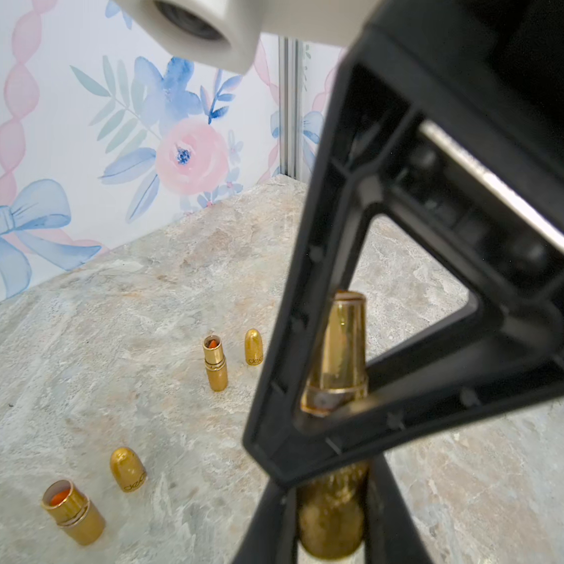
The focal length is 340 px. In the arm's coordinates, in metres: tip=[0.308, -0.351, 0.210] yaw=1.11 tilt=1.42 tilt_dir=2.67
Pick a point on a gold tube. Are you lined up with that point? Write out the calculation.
Gold tube: at (330, 496)
Going straight down, the gripper lands at: (332, 458)
Gap right in the image ≈ -0.002 m
Gap up in the image ≈ -0.017 m
Image right, in the arm's axes = (cos(yaw), sin(yaw)) = (cos(1.11), sin(1.11)) = (0.445, 0.896)
Image up, in the arm's axes = (-sin(yaw), cos(yaw)) = (-0.896, 0.445)
Move = gap right × image right + gap up × image up = -0.002 × (0.445, 0.896) + (-0.017) × (-0.896, 0.445) = (0.014, -0.009) m
Goal = tip + move = (0.308, -0.351) + (0.014, -0.009) = (0.322, -0.360) m
Distance to move = √(0.014² + (-0.009)²) = 0.017 m
Lined up (within 0.02 m)? 0.017 < 0.02, so yes
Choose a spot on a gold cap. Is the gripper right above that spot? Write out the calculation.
Gold cap: at (127, 467)
Going straight down, the gripper lands at: (332, 458)
Gap right in the image ≈ -0.145 m
Gap up in the image ≈ 0.076 m (measured in the arm's xy plane; from this camera angle, the point appears below the landing spot)
Image right, in the arm's axes = (cos(yaw), sin(yaw)) = (cos(1.11), sin(1.11)) = (0.445, 0.896)
Image up, in the arm's axes = (-sin(yaw), cos(yaw)) = (-0.896, 0.445)
Move = gap right × image right + gap up × image up = -0.145 × (0.445, 0.896) + 0.076 × (-0.896, 0.445) = (-0.133, -0.096) m
Goal = tip + move = (0.308, -0.351) + (-0.133, -0.096) = (0.175, -0.447) m
Distance to move = √((-0.133)² + (-0.096)²) = 0.164 m
Lined up (within 0.02 m)? 0.164 ≥ 0.02, so no
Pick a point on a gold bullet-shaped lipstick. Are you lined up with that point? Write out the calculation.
Gold bullet-shaped lipstick: at (217, 371)
Going straight down, the gripper lands at: (332, 458)
Gap right in the image ≈ -0.099 m
Gap up in the image ≈ 0.159 m
Image right, in the arm's axes = (cos(yaw), sin(yaw)) = (cos(1.11), sin(1.11)) = (0.445, 0.896)
Image up, in the arm's axes = (-sin(yaw), cos(yaw)) = (-0.896, 0.445)
Move = gap right × image right + gap up × image up = -0.099 × (0.445, 0.896) + 0.159 × (-0.896, 0.445) = (-0.187, -0.018) m
Goal = tip + move = (0.308, -0.351) + (-0.187, -0.018) = (0.121, -0.369) m
Distance to move = √((-0.187)² + (-0.018)²) = 0.188 m
Lined up (within 0.02 m)? 0.188 ≥ 0.02, so no
